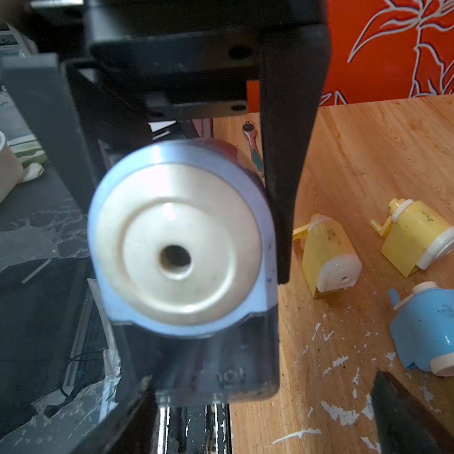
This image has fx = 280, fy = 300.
Which direction, left or right, aligns the end effector with the yellow sharpener at (331, 263)?
(A) left
(B) right
(B) right
if the hand moves 400 mm straight ahead, does it still fall short of the yellow sharpener at (331, 263)
(A) No
(B) Yes
(A) No
